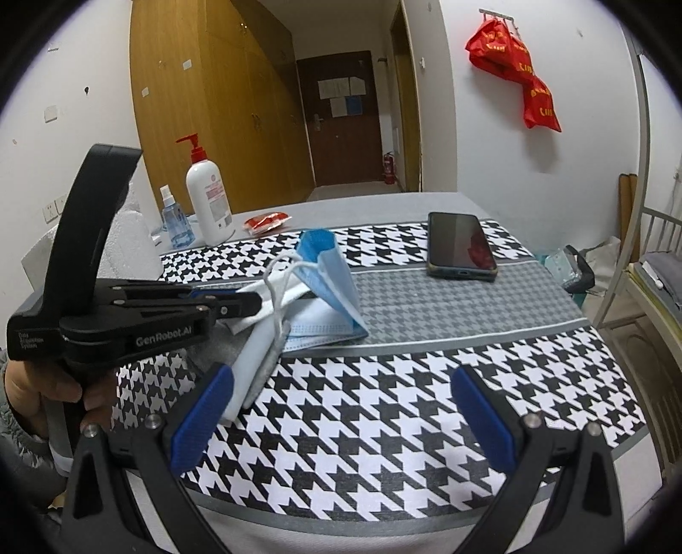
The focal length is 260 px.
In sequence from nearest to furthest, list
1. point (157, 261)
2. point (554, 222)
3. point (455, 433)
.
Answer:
point (455, 433) < point (157, 261) < point (554, 222)

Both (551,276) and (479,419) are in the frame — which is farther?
(551,276)

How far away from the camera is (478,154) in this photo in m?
1.030

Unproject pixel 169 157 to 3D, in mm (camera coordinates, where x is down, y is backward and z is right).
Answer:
(-831, -1218, -1082)

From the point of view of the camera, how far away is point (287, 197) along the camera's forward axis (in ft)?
8.244

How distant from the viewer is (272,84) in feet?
6.332

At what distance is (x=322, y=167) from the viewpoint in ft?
11.862

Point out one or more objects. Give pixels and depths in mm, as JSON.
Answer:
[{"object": "white pump bottle", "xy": [209, 200], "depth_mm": 369}, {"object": "mask", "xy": [330, 286], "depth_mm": 159}, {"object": "blue spray bottle", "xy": [175, 224], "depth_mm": 421}, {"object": "dark phone", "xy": [461, 246], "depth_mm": 279}, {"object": "red packet", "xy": [267, 223], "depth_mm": 397}]

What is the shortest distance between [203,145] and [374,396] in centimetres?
159.7

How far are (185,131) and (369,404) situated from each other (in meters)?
1.686

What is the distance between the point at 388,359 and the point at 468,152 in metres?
1.258

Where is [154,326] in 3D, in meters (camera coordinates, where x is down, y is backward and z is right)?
(0.017, -0.096, -0.085)

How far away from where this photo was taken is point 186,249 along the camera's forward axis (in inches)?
16.81

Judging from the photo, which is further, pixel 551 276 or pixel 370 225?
pixel 370 225

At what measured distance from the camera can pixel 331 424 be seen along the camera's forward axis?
0.146m

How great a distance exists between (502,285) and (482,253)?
4.8 cm

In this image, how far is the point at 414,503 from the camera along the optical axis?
98 millimetres

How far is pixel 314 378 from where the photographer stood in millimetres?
177
